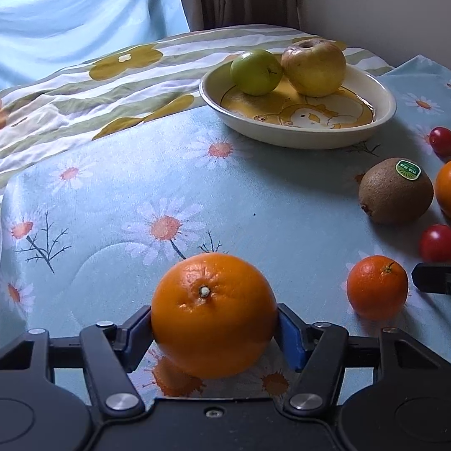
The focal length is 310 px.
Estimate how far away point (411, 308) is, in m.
0.162
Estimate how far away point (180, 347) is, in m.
0.124
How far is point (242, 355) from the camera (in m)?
0.124
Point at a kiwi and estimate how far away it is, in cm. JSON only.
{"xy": [392, 199], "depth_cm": 18.3}
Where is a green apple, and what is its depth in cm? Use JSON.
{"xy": [257, 73], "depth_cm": 28.8}
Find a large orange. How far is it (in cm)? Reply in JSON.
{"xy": [213, 305], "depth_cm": 12.3}
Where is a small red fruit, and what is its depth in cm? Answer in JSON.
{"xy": [441, 244], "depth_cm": 16.1}
